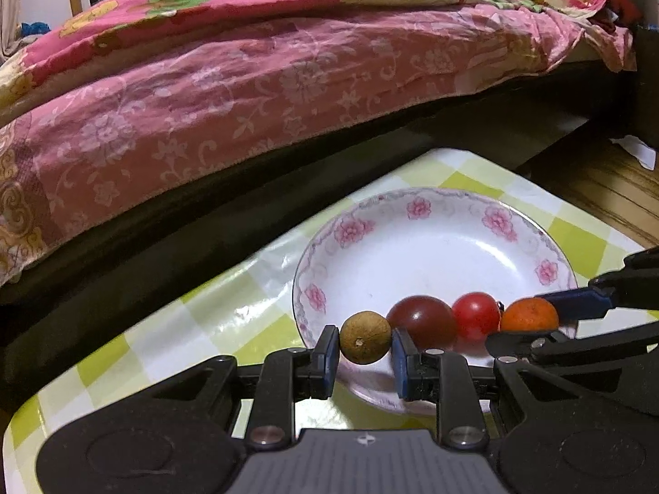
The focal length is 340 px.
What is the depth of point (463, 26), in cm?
32.1
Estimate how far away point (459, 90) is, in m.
0.34
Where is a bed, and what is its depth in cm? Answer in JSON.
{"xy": [272, 67], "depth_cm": 22.9}
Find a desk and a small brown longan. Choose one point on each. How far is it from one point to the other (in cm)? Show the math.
Desk: at (218, 304), depth ≈ 23.0 cm
Small brown longan: at (365, 337), depth ≈ 14.0 cm
Gap in the image plane ≈ 10.8 cm
Depth gap = 23.0 - 14.0 = 9.0 cm
Total distance = √(gap in the image plane² + depth gap²) = √(10.8² + 9.0²) = 14.1 cm
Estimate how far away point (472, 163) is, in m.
0.34
